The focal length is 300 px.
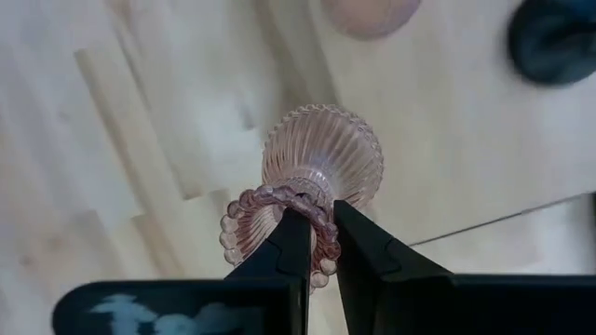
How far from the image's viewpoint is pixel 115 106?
27.2 centimetres

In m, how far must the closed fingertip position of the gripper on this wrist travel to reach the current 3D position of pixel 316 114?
0.068

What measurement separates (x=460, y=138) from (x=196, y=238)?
0.809ft

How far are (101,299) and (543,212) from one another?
0.348 meters

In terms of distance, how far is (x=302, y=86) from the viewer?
263mm

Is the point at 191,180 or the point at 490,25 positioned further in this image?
the point at 191,180

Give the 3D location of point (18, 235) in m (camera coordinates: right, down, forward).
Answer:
(-0.275, 0.067, 0.298)

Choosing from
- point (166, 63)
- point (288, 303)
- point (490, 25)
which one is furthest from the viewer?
point (166, 63)

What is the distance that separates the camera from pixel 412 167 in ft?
0.755

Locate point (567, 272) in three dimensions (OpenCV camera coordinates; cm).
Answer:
(25.8, 10.0, 28.8)

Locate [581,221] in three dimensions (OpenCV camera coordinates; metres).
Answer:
(0.260, 0.049, 0.275)

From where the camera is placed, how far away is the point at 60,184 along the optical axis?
0.287 metres

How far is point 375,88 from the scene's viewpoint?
0.220 m

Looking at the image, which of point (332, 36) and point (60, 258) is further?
point (60, 258)

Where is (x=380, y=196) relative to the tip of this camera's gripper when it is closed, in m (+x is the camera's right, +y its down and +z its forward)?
(0.054, 0.004, 0.126)

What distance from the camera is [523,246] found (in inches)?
11.16

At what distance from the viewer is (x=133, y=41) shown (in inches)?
10.26

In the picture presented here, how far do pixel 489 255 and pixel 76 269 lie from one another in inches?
15.94

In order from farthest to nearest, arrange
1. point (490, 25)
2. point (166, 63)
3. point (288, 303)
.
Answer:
point (166, 63) → point (490, 25) → point (288, 303)

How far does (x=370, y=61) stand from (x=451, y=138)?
3.25 inches

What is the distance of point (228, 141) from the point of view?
10.83 inches

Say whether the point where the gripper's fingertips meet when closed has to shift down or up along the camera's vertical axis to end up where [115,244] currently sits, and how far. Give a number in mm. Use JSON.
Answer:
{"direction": "down", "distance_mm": 57}

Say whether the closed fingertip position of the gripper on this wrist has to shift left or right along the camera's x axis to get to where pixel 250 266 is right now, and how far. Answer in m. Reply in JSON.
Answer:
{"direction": "left", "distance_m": 0.020}

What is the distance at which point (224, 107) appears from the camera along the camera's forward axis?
0.269 metres

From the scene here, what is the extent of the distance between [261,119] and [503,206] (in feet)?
0.684

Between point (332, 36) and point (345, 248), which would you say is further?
point (332, 36)
